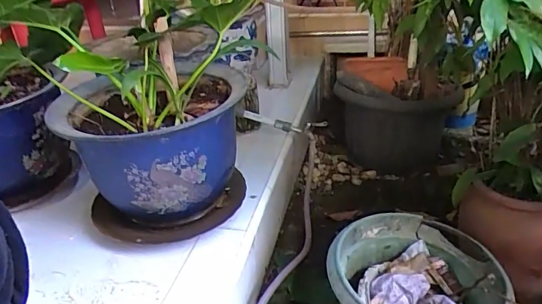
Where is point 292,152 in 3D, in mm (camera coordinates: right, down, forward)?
(79, 1, 1552)

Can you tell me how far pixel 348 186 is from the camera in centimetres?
165.0

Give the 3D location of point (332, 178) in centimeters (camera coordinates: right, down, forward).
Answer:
(24.2, 10.6, 167.3)

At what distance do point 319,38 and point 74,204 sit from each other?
5.071ft

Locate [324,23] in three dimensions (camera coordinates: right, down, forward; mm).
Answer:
(276, -669, 2207)

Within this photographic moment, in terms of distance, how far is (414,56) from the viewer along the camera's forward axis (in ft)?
4.746

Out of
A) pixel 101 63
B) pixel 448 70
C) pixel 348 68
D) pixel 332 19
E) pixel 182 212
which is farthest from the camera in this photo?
pixel 332 19

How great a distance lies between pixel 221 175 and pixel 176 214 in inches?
5.58

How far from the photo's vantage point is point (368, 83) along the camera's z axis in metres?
1.693

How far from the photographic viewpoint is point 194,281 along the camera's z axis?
926 millimetres

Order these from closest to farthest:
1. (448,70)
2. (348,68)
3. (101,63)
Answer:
(101,63), (448,70), (348,68)

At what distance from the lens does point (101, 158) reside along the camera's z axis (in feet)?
2.983

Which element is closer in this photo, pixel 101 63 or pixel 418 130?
pixel 101 63

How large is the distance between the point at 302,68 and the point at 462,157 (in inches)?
34.27

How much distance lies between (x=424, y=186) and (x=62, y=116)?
4.133 feet

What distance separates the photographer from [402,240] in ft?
3.572

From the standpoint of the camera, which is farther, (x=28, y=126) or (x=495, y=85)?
(x=28, y=126)

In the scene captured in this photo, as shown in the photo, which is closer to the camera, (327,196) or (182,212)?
(182,212)

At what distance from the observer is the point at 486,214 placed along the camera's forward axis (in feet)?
3.381

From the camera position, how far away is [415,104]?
1.538m

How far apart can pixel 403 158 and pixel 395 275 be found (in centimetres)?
87.1

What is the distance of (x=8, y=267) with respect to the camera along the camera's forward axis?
0.253 metres

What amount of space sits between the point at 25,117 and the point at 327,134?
1.203 metres
